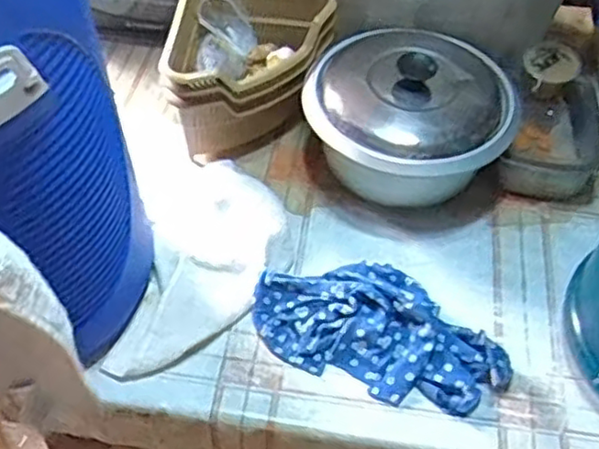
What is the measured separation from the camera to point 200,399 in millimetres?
726

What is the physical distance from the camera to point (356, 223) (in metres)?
0.880

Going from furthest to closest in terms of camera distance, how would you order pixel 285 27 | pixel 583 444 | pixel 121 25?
1. pixel 121 25
2. pixel 285 27
3. pixel 583 444

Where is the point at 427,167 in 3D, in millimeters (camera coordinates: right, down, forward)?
(146, -65, 787)

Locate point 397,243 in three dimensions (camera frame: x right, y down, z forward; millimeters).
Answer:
(122, 24, 852)

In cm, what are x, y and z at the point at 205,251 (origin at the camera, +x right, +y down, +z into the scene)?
(-11.4, 3.2, 82.2)

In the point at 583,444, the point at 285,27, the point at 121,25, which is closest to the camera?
the point at 583,444

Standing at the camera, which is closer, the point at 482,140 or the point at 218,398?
the point at 218,398

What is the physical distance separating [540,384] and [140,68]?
2.359 feet

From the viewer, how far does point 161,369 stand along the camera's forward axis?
0.735 m

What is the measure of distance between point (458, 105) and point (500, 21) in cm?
18.7

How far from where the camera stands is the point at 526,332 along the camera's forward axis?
0.784 meters

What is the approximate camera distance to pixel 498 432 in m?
0.710

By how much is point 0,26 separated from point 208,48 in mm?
453

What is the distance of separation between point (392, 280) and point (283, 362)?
152 millimetres

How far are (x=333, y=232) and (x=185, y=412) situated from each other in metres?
0.293

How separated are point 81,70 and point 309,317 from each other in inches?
14.67

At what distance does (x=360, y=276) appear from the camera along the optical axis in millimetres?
778

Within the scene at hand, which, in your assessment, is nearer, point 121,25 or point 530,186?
point 530,186

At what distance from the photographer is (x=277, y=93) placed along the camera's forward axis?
894mm

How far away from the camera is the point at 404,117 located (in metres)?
0.809

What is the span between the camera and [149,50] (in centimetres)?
105.3

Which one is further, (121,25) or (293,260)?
(121,25)
